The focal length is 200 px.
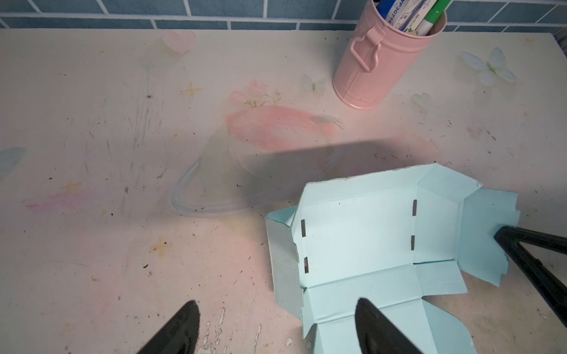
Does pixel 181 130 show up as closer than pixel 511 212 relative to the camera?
No

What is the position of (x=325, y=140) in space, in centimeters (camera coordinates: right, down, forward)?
(7.8, -7.6, 31.3)

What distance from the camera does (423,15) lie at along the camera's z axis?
246 mm

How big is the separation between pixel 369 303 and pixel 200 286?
0.689 ft

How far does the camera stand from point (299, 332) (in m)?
0.237

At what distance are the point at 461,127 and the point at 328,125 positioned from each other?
0.800ft

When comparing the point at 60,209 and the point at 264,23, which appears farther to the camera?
the point at 264,23

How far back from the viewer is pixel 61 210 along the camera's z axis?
248 mm

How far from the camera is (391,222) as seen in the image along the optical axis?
0.792ft

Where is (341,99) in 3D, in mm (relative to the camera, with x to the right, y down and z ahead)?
(111, -147, 335)

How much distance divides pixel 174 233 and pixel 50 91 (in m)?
0.274

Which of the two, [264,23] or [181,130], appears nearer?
[181,130]

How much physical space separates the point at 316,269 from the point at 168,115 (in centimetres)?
29.3

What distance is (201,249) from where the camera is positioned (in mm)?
251

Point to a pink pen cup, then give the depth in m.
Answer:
(383, 61), 0.254 m

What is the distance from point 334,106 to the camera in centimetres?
33.3

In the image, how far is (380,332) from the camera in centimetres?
7.1

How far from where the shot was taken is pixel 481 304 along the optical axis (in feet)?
0.881
